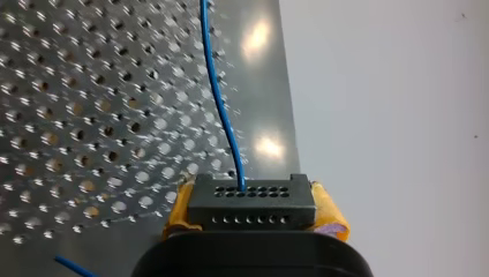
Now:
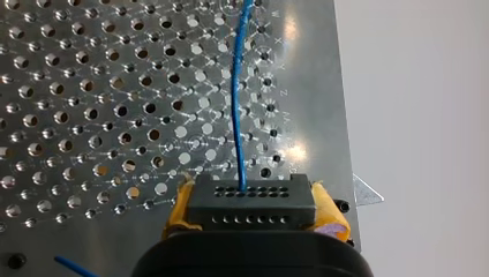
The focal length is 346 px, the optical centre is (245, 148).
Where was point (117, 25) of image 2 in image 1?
[72, 53]
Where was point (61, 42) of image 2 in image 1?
[17, 70]
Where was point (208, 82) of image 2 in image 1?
[163, 104]
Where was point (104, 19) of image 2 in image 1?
[59, 47]
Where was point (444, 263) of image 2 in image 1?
[391, 263]
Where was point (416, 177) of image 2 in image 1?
[363, 185]
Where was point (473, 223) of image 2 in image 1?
[417, 225]
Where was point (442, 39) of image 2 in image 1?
[383, 57]
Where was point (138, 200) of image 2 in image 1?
[98, 219]
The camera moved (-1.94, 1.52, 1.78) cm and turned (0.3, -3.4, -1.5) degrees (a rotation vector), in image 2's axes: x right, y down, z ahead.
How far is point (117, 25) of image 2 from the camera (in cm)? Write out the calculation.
Same point in image 1: (72, 53)
Lens distortion: small
Corrected for the turn = (72, 53) rotated by (-0.3, 3.4, 1.5) degrees = (100, 53)
Parallax in y = 53 - 25 = 28 px
Pixels from centre = 53 - 148 = -95 px
Depth = (focal length · move down - pixels from centre · move ahead) / parallax = (346 · 1.52 - (-95) · 1.78) / 28 = (525.92 - (-169.1)) / 28 = 695.02 / 28 = 24.8 cm
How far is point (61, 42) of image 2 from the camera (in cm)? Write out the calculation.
Same point in image 1: (17, 70)
Lens distortion: small
Corrected for the turn = (17, 70) rotated by (-0.3, 3.4, 1.5) degrees = (48, 69)
Parallax in y = 69 - 42 = 27 px
Pixels from centre = 69 - 148 = -79 px
Depth = (focal length · move down - pixels from centre · move ahead) / parallax = (346 · 1.52 - (-79) · 1.78) / 27 = (525.92 - (-140.62)) / 27 = 666.54 / 27 = 24.7 cm
